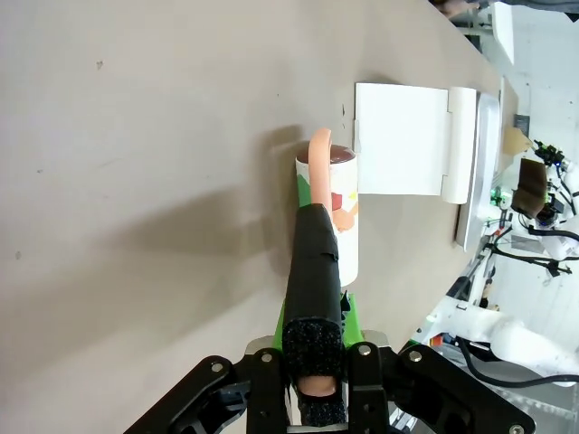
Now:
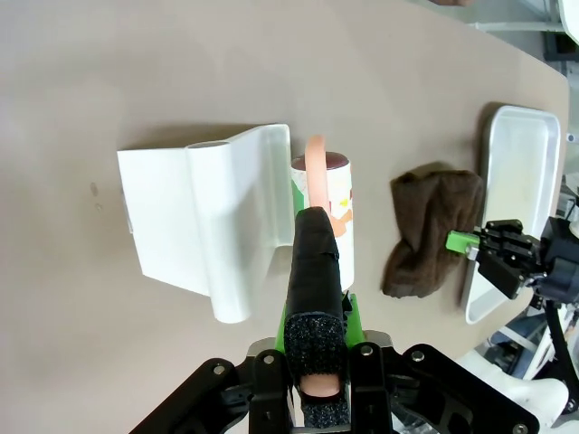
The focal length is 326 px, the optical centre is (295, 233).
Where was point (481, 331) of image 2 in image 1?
[460, 267]
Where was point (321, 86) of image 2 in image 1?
[425, 68]
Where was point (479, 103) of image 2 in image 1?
hidden
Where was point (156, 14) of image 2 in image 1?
out of view
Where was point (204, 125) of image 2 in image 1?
[390, 79]
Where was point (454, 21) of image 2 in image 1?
[461, 32]
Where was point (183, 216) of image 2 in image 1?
[429, 135]
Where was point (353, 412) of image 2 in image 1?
on the gripper
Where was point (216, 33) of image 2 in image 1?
[394, 17]
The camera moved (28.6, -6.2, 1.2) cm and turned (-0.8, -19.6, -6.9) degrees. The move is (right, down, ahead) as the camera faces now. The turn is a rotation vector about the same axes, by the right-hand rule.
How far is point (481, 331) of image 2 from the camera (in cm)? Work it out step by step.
In image 1: (460, 267)
Lens distortion: too large to triangulate
Depth ~ 62.0 cm
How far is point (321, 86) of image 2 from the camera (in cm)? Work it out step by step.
In image 1: (425, 68)
Lens distortion: too large to triangulate
Depth ~ 27.2 cm
